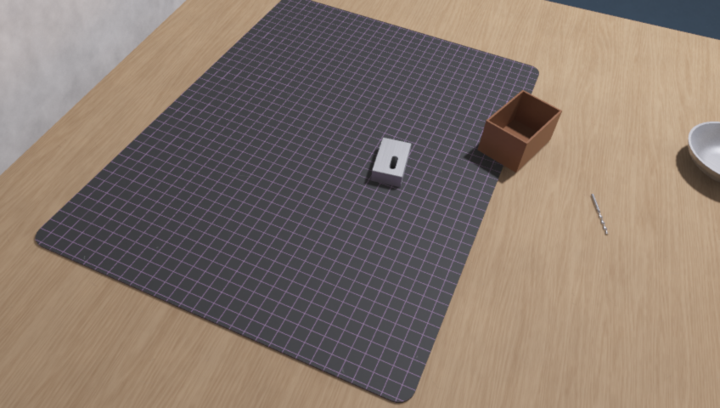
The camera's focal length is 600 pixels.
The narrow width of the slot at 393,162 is 0.008 m.
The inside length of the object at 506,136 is 0.087 m.
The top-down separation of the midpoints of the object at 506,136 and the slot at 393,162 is 0.183 m.
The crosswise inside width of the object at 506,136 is 0.057 m.
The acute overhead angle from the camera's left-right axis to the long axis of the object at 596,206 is 88°.
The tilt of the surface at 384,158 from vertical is 90°.
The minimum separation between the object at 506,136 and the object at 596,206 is 0.090 m.
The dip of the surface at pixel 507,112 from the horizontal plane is 90°.
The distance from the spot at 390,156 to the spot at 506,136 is 0.149 m.
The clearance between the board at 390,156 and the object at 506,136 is 0.094 m.
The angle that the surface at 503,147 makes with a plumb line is 0°.
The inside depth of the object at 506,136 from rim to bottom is 0.049 m.
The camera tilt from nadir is 42°.
